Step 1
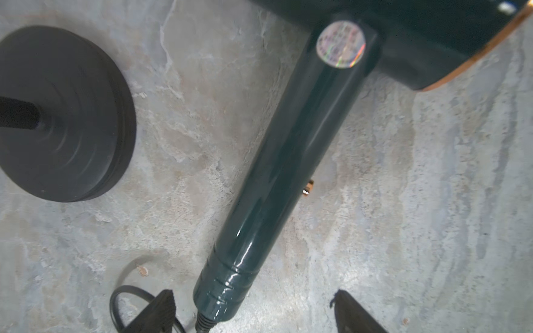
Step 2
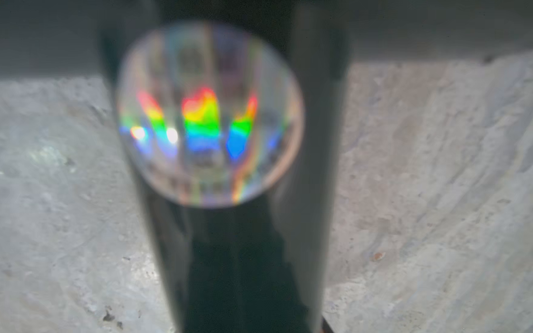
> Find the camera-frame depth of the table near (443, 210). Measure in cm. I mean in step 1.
About 14.1 centimeters.
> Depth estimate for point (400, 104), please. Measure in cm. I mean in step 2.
About 7.9 centimeters.
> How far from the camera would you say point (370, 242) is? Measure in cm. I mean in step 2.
About 9.4 centimeters.
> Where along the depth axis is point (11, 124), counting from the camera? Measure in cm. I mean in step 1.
About 11.8 centimeters.
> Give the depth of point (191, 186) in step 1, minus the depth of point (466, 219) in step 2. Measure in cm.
5.4 centimeters.
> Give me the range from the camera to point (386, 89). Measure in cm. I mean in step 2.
About 7.7 centimeters.
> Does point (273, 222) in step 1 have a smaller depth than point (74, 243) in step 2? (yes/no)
No.
